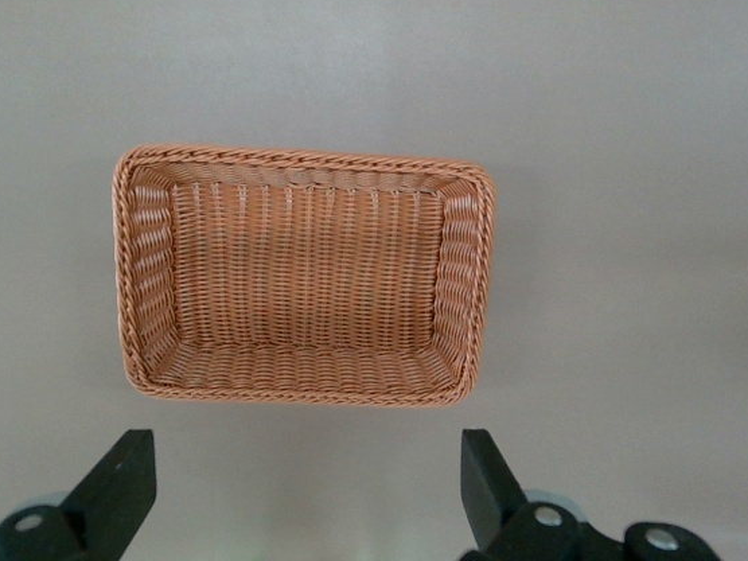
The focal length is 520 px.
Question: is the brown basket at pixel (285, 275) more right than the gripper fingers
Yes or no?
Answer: No

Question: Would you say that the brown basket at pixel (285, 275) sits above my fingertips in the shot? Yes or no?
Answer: Yes

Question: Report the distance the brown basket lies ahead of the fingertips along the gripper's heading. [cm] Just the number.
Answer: 37.6

